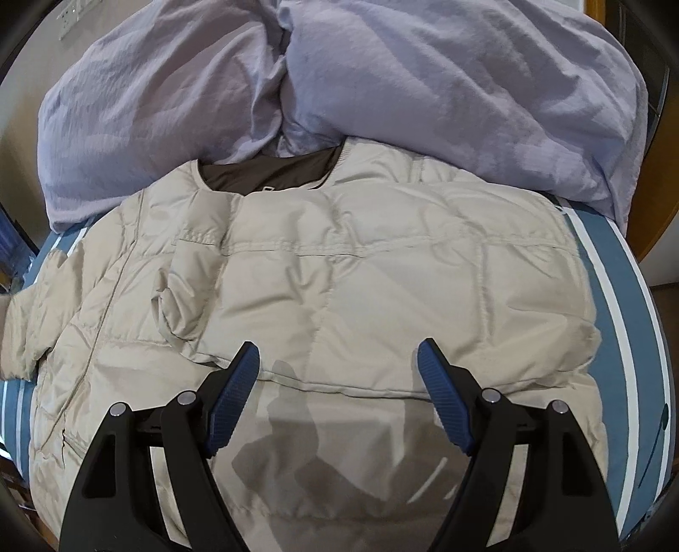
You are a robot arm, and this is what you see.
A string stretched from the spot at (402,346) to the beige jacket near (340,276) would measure 61 mm.
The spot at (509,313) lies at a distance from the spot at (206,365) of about 186 mm.
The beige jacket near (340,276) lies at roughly 167 mm from the camera.
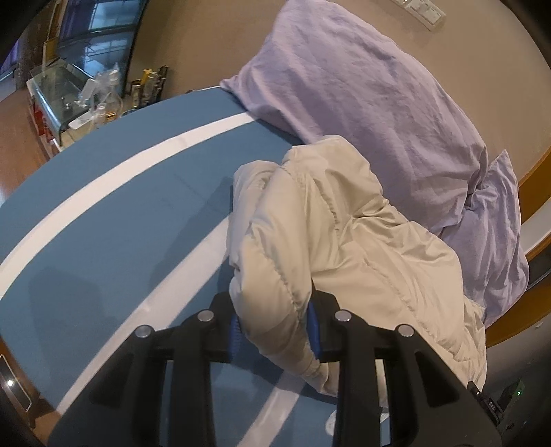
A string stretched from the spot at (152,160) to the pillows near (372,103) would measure 360 mm.
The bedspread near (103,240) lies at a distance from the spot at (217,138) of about 209 mm.
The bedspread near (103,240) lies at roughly 139 mm from the camera.
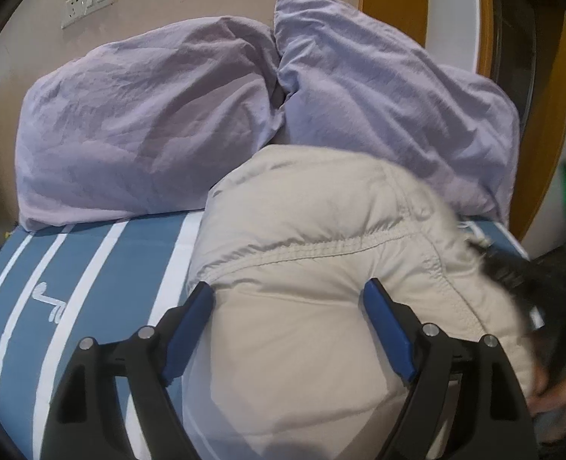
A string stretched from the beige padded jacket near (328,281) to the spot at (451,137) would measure 378 mm.
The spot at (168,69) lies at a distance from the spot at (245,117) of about 142 mm.
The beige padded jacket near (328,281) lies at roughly 120 mm from the camera.
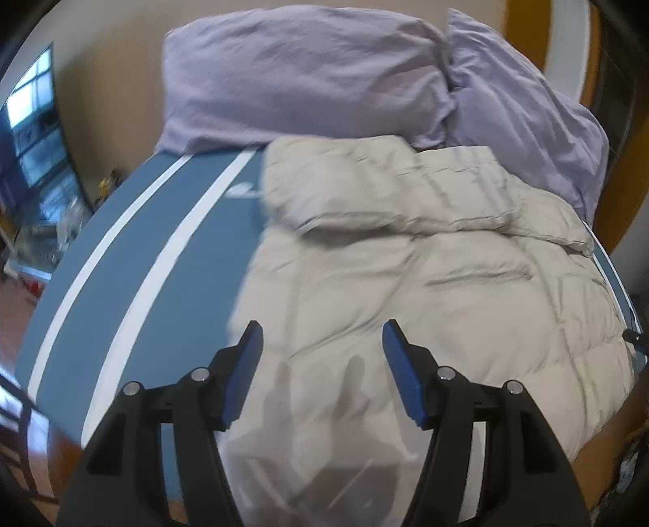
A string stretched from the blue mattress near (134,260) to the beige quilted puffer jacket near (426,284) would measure 307 mm.
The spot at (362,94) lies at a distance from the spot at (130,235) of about 424 mm.
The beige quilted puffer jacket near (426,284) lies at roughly 186 mm from the camera.
